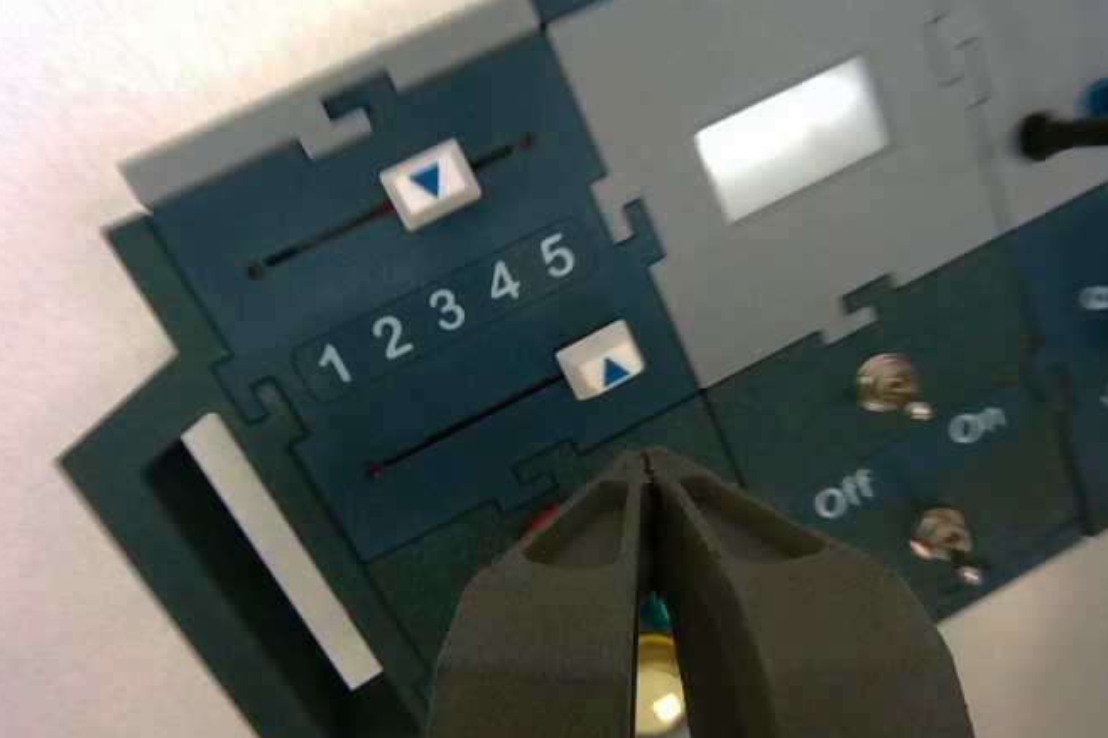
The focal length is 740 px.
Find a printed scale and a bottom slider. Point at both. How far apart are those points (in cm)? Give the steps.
Printed scale: at (445, 306), depth ≈ 17.8 cm
Bottom slider: at (600, 365), depth ≈ 17.4 cm
Gap in the image plane ≈ 4.0 cm
Depth gap = 17.8 - 17.4 = 0.4 cm
Straight-line distance = √(gap in the image plane² + depth gap²) = √(4.0² + 0.4²) = 4.0 cm
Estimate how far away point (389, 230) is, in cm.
17.2
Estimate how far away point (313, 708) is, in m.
0.195
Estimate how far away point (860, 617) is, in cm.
7.4
